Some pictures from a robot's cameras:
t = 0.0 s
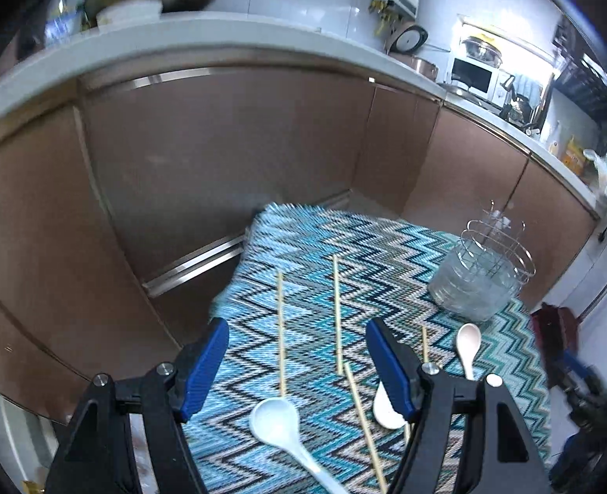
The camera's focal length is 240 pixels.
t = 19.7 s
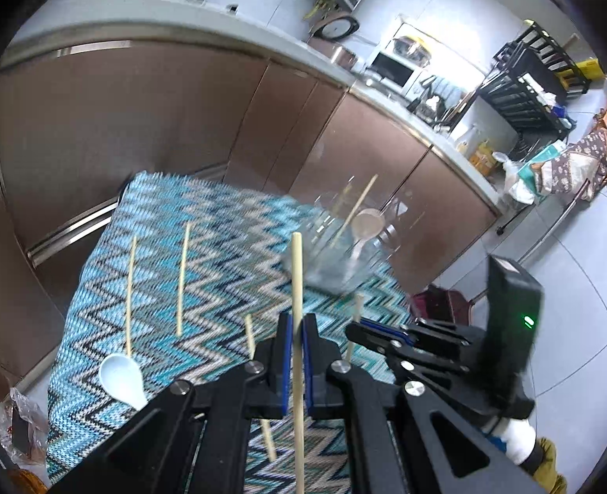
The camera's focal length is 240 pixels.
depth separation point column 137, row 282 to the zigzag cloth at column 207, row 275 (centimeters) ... 6
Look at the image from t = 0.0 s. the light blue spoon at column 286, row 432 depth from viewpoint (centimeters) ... 19
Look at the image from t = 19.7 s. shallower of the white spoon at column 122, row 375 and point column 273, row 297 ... white spoon at column 122, row 375
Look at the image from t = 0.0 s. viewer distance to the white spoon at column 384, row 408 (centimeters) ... 21
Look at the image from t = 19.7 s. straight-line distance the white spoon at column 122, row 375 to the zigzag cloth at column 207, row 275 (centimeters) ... 18
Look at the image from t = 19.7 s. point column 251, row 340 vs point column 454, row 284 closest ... point column 251, row 340
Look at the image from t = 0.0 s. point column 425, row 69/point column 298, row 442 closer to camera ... point column 298, row 442
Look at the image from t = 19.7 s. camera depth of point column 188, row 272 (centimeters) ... 31
